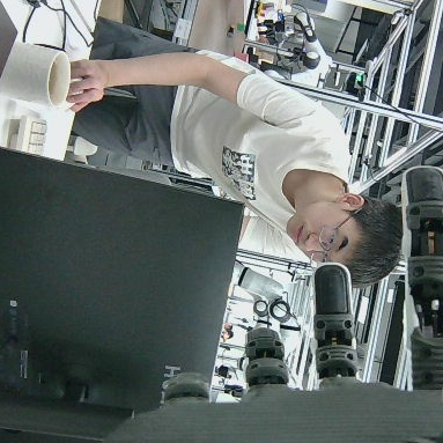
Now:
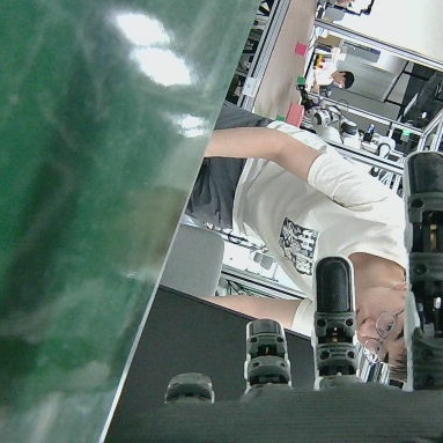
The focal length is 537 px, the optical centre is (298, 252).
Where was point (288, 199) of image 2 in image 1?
[225, 127]
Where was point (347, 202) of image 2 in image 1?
[277, 121]
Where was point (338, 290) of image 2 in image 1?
moved
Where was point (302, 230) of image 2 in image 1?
[239, 156]
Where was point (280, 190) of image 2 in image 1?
[214, 118]
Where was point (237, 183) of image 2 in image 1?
[171, 115]
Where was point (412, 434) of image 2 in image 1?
on the gripper
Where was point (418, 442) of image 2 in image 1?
on the gripper
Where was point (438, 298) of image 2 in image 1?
moved
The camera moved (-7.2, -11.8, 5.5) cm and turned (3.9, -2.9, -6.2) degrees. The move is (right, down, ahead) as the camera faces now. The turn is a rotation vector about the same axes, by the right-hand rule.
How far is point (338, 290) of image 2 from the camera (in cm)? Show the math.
In image 1: it moved, so can't triangulate
Estimated depth ≈ 25.4 cm
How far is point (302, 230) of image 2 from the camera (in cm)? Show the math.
In image 1: (239, 156)
Lens distortion: small
With the camera's turn undone = (239, 156) rotated by (-3.9, 2.9, 6.2) degrees = (275, 189)
Disparity in y = 189 - 230 = -41 px
Pixels from centre = 189 - 252 = -63 px
Depth = (focal length · move down - pixels from centre · move ahead) / disparity = (537 · (-11.8) - (-63) · 5.5) / (-41) = (-6336.6 - (-346.5)) / (-41) = -5990.1 / (-41) = 146.1 cm
